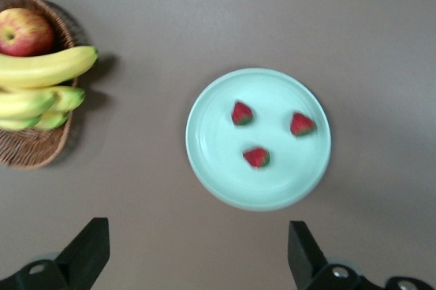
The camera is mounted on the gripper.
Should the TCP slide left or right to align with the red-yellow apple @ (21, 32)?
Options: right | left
left
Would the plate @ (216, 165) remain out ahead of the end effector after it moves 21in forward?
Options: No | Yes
No
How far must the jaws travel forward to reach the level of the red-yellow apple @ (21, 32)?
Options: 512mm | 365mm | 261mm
261mm
